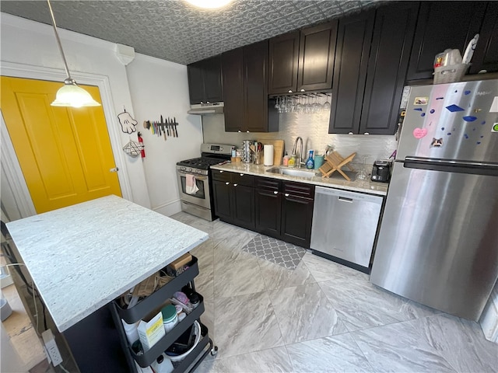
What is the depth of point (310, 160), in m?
2.641
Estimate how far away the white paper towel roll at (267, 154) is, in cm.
287.6
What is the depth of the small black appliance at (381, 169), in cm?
199.6
